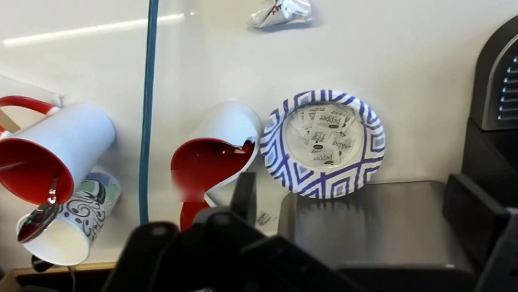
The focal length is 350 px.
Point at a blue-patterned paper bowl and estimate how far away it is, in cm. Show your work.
Position in the image: (313, 181)
Endpoints: (264, 129), (382, 159)
Apparent size = sqrt((382 - 264)^2 + (159 - 129)^2) = 122 px
True size ≈ 14.8 cm
Depth = focal length * true size / apparent size = 350 * 14.8 / 122 = 42.5 cm
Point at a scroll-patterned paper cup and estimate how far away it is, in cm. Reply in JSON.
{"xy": [61, 246], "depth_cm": 46.2}
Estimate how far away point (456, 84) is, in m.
0.41
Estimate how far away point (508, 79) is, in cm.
36.3
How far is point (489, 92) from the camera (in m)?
0.37
